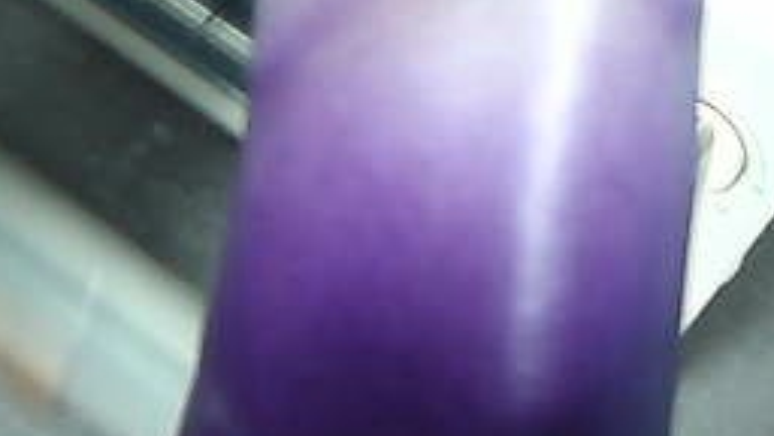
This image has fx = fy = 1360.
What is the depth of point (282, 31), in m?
0.098
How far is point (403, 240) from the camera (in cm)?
9.1
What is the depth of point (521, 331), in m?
0.090
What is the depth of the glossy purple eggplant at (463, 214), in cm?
9.7
